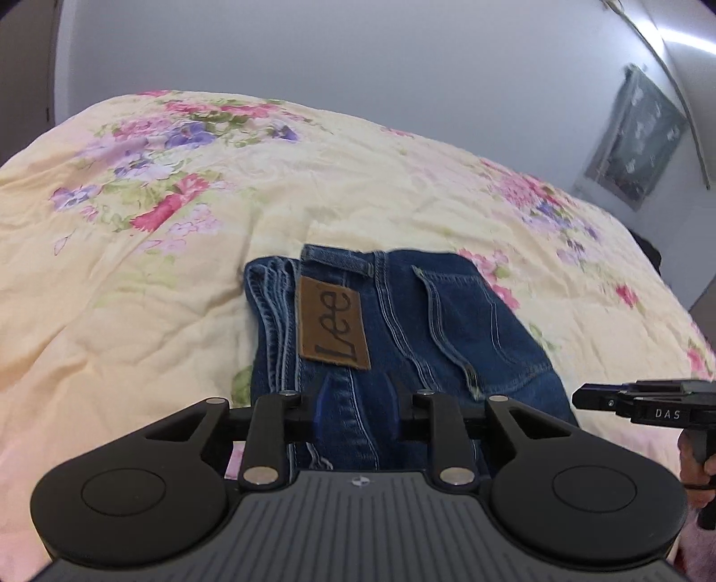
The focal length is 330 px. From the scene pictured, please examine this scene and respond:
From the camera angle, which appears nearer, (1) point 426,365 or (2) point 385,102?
(1) point 426,365

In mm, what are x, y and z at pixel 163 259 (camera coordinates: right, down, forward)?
(-171, -35, 254)

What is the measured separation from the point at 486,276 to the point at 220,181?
0.357m

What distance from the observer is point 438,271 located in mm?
306

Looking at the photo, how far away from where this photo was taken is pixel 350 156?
56.0 cm

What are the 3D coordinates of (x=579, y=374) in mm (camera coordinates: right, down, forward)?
(265, 90, 332)

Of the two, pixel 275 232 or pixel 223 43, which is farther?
pixel 223 43

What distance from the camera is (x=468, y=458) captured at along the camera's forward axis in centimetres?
6.6

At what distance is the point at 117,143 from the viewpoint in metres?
0.374

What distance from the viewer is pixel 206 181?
360 mm

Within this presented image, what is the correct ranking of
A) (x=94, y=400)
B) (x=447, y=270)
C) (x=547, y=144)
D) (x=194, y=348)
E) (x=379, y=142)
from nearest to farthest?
(x=94, y=400), (x=194, y=348), (x=447, y=270), (x=379, y=142), (x=547, y=144)

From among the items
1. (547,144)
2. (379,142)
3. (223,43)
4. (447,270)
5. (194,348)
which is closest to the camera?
(194,348)

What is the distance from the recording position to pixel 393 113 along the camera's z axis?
67.00 inches

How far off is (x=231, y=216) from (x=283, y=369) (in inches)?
7.69

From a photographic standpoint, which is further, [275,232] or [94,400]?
[275,232]

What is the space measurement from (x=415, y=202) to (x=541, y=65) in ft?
6.159

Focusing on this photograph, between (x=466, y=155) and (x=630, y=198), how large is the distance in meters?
2.350

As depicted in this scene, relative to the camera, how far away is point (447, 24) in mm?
1321

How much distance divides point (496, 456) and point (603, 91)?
8.443 feet

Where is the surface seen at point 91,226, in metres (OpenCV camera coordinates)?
(-0.276, -0.075, 0.255)

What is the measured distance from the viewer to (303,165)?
0.467m

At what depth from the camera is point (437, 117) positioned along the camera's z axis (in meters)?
1.710

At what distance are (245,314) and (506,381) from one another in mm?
212
